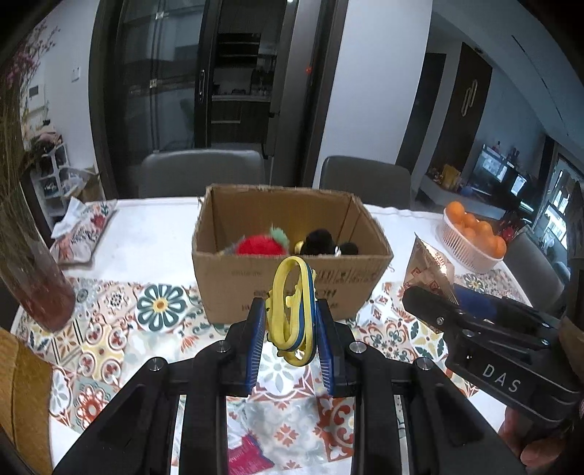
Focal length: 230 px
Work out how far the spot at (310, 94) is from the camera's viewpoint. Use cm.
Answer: 120.2 cm
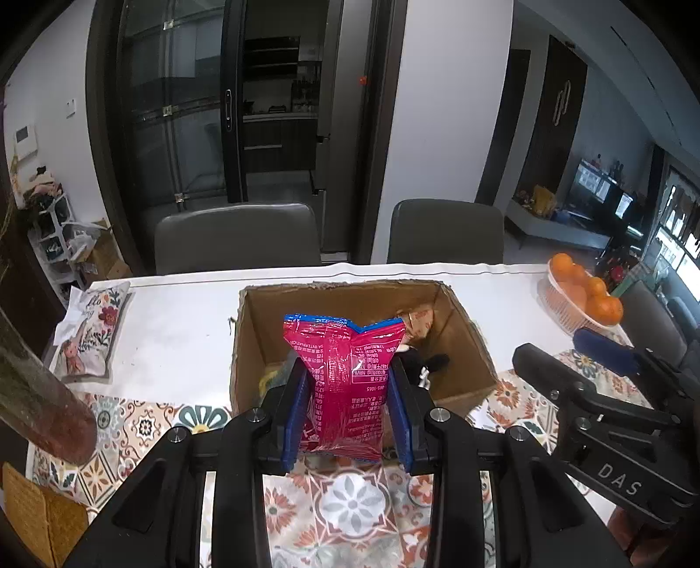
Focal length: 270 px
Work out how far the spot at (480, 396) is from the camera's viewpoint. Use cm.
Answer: 21.2 cm
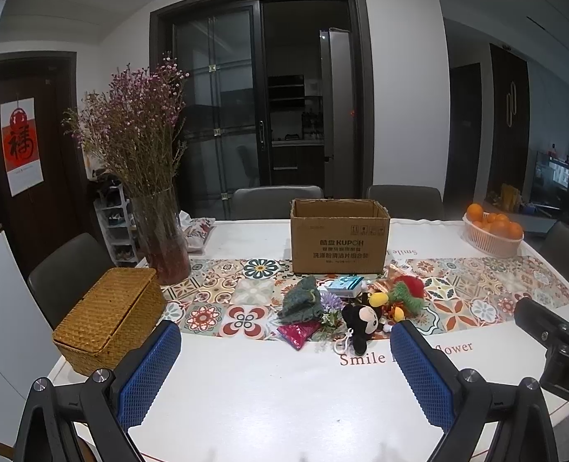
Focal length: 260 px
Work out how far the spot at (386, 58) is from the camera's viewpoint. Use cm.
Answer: 130.9 cm
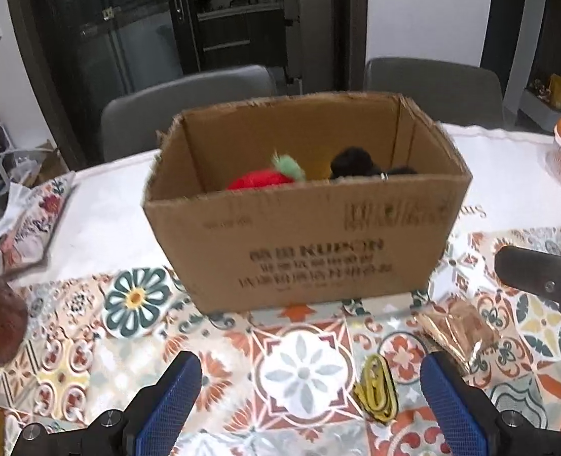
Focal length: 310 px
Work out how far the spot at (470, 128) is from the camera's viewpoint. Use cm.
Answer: 53.8 cm
